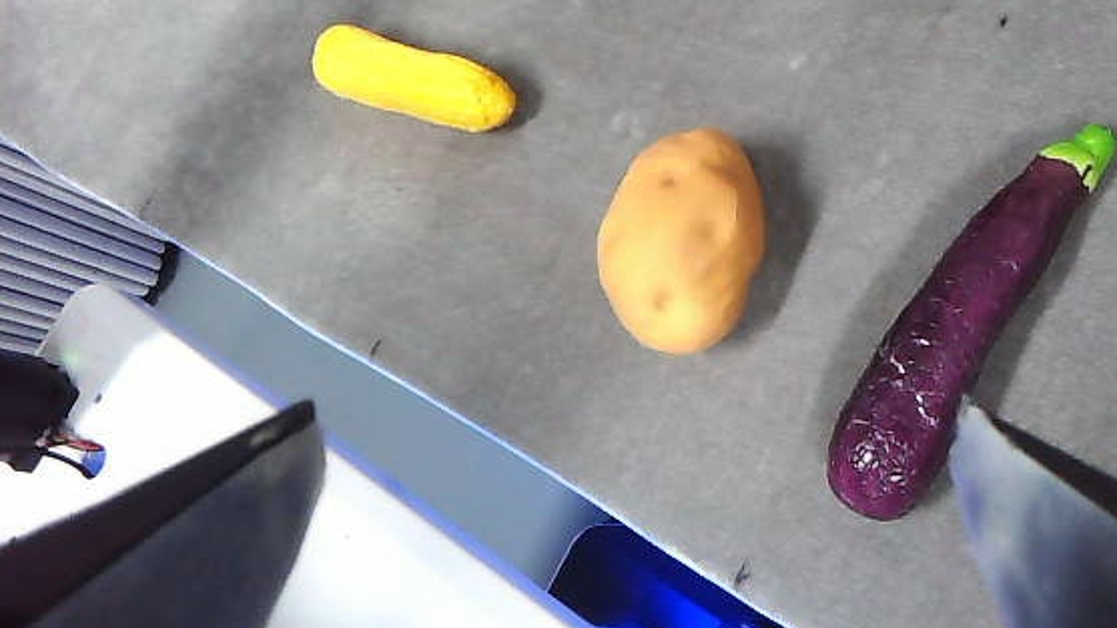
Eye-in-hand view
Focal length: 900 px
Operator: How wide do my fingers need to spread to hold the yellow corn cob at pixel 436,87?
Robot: Just about 3.2 cm.
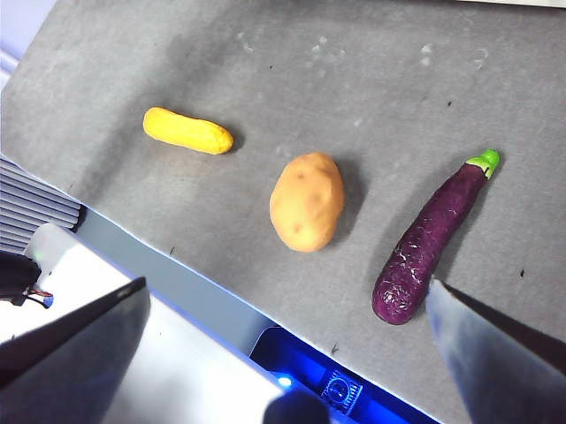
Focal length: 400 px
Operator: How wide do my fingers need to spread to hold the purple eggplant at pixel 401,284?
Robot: Just about 3.0 cm.
